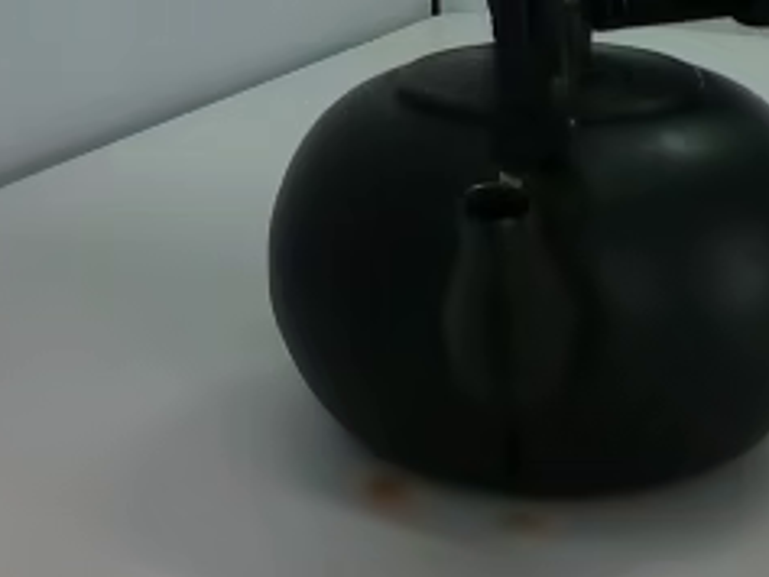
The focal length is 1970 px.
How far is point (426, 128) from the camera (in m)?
0.45
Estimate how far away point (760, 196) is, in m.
0.43
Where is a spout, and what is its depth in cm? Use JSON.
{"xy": [504, 299], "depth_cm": 41.1}
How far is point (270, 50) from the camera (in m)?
0.86
